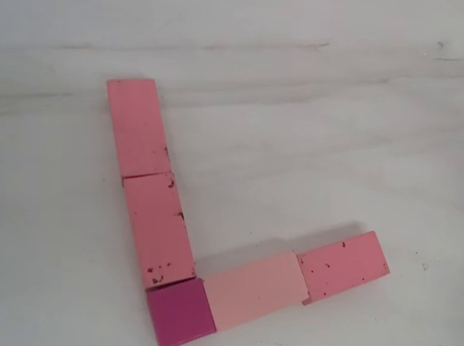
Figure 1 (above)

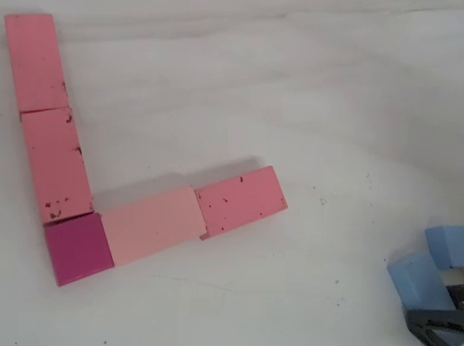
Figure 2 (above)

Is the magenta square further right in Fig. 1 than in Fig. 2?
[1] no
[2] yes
[2]
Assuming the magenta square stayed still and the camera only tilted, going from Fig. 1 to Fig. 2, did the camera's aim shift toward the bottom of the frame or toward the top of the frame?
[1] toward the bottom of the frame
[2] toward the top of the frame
[1]
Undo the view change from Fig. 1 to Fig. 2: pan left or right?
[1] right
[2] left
[2]
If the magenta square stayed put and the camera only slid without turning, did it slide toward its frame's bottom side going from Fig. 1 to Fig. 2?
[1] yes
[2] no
[1]
